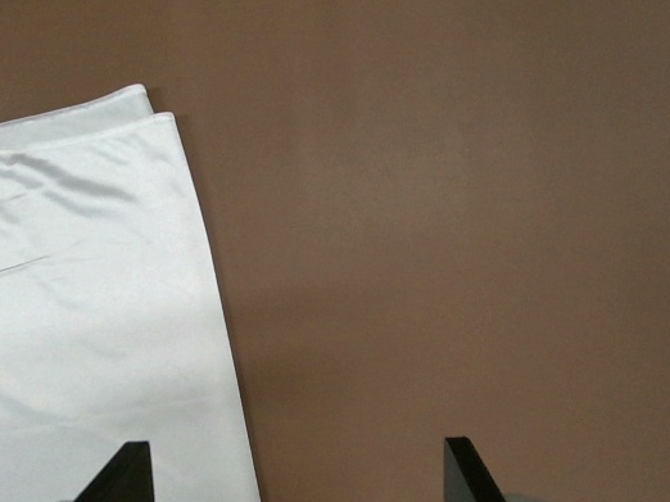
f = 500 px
From the viewpoint of this photo, pixel (460, 230) is 603 mm away.
Between pixel (460, 230) and pixel (230, 189), the distance is 281 mm.
The distance between the lens and pixel (112, 107) is 582 mm.
The 3D distance between pixel (234, 93) and pixel (573, 94) comes to 406 mm.
